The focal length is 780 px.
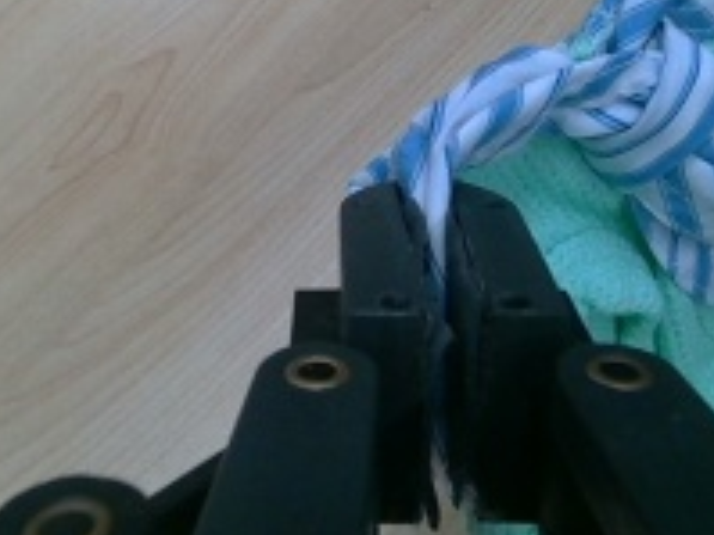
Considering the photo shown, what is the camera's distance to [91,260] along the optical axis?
0.247m

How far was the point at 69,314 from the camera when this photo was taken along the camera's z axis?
9.49 inches

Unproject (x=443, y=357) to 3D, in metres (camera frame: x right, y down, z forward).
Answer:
(0.010, 0.010, 0.093)

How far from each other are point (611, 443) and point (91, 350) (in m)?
0.202

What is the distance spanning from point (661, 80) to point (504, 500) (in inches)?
2.14

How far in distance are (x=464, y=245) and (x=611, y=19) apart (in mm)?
38

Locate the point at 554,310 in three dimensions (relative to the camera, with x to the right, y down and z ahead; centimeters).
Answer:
(1.9, 0.4, 7.5)

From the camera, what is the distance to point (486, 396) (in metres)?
0.078

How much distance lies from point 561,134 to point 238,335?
149 millimetres

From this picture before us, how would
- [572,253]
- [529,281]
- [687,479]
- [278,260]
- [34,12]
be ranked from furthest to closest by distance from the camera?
[34,12] > [278,260] > [572,253] > [529,281] > [687,479]

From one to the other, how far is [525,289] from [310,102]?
0.202 metres

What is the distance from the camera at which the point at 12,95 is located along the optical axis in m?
0.270

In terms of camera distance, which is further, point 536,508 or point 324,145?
point 324,145

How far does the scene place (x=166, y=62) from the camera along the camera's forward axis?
0.901 feet

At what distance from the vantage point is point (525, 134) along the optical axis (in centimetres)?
9.9

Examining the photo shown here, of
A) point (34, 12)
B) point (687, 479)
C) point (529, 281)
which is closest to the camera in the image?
point (687, 479)

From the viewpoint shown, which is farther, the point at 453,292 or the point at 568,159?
the point at 568,159

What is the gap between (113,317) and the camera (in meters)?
0.241

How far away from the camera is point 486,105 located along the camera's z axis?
0.307ft

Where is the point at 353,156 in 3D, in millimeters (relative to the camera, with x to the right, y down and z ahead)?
(-1, -38, 261)

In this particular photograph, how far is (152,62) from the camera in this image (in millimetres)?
275

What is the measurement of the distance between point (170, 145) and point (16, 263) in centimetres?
6.3
